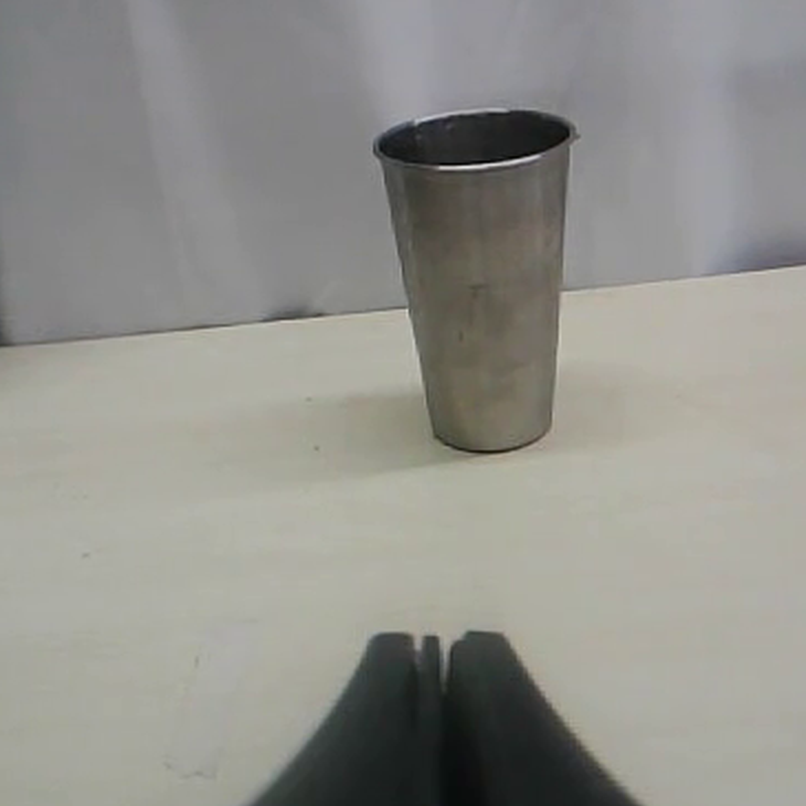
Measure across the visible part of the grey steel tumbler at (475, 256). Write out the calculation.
Physical span ≈ 15.8 cm
Endpoints: (475, 111), (475, 449)
Span in pixels = 449 - 111 = 338 px
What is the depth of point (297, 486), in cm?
50.7
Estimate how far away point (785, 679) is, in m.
0.373
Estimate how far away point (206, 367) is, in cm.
62.9
